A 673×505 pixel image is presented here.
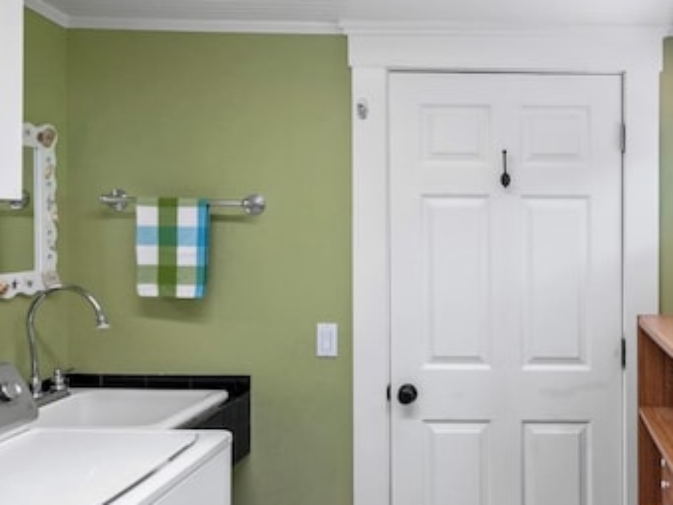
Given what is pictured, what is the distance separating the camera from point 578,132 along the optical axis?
3210mm

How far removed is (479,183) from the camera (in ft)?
10.5

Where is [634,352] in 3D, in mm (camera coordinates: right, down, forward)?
(1003, 339, 3164)

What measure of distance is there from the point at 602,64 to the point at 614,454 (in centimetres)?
131

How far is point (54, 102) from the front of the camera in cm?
312

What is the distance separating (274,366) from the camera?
3.21 meters

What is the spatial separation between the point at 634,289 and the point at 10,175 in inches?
80.3

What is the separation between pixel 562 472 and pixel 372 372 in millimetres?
733

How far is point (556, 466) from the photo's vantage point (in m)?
3.19

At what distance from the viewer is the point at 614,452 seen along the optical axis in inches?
125

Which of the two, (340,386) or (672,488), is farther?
(340,386)

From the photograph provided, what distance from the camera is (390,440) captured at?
3200 mm

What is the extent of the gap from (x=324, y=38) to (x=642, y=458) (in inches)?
67.1

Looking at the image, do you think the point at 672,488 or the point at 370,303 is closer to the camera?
the point at 672,488

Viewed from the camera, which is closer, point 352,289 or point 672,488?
point 672,488

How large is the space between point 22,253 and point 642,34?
213 cm

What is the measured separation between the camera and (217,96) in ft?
10.6

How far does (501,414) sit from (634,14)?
1.38 metres

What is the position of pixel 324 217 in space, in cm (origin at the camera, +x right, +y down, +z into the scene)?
(-4, -12, 322)

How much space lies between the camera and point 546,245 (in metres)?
3.20

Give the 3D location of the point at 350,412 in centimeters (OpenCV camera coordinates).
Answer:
(5, 55, 321)
